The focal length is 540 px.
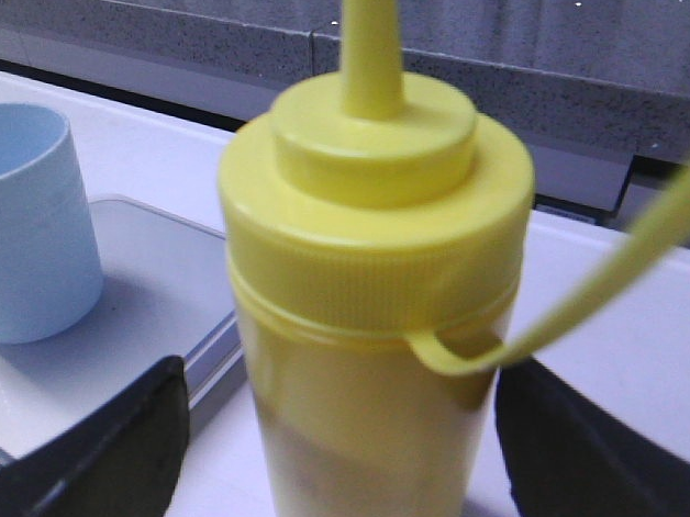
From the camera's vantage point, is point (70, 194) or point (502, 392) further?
point (70, 194)

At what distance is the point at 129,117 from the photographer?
0.497m

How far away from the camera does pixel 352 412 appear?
0.348 ft

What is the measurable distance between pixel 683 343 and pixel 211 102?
39.3cm

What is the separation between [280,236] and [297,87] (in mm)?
35

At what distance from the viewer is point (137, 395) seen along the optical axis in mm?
94

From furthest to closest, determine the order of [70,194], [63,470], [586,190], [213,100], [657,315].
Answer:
[213,100] → [586,190] → [657,315] → [70,194] → [63,470]

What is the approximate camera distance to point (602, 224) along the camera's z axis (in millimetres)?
374

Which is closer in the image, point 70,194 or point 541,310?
point 70,194

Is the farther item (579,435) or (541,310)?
(541,310)

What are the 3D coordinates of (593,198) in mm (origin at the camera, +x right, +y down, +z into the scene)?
(168, -41, 367)

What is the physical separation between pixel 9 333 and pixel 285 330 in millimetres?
186

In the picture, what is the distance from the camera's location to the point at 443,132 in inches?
3.60

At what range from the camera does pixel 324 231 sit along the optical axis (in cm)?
8.5

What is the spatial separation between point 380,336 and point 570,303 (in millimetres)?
68

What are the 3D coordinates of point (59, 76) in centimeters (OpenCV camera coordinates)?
(-30.0, -19.2, 56.7)

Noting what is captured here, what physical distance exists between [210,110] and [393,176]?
0.433 m

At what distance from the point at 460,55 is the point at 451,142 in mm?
281

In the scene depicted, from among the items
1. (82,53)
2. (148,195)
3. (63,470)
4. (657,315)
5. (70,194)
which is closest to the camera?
(63,470)

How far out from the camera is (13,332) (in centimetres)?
23.0

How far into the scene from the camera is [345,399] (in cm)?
10.4

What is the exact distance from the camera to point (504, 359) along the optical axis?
0.357 ft

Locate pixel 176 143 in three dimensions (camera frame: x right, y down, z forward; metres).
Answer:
(-0.144, -0.098, 0.460)
